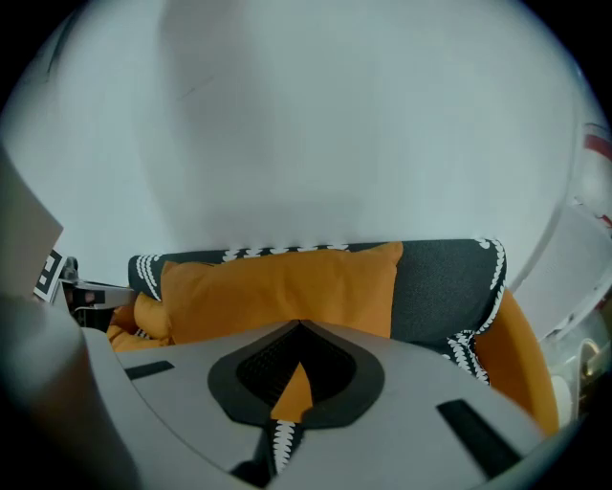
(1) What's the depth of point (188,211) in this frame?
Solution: Around 0.300 metres.
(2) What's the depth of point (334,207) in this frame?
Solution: Around 0.253 metres.
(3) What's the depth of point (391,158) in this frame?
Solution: Around 0.185 metres.
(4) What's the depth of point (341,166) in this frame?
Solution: Around 0.208 metres.
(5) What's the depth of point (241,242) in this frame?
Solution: Around 0.333 metres.
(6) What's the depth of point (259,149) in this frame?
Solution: Around 0.206 metres.
